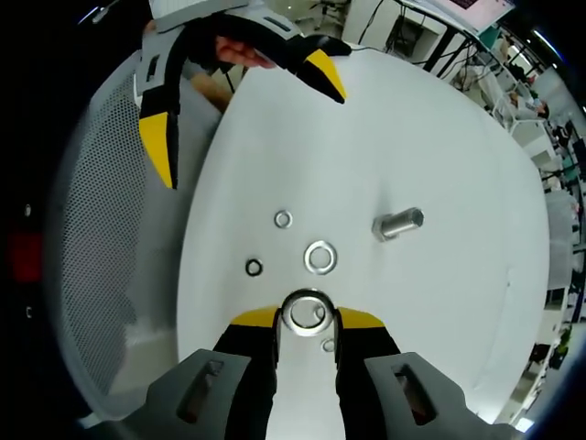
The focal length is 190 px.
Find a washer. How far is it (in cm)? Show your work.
Pixel: (322, 245)
Edges: (320, 240), (320, 274)
Size in pixels = 274 − 240 = 34 px
Physical size ≈ 3.6 cm
Distance from the camera = focal length × physical size ÷ size in pixels = 190 × 3.6 ÷ 34 = 20.1 cm
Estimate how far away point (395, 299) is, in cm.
19.9
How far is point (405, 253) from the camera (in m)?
0.209
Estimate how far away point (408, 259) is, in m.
0.208
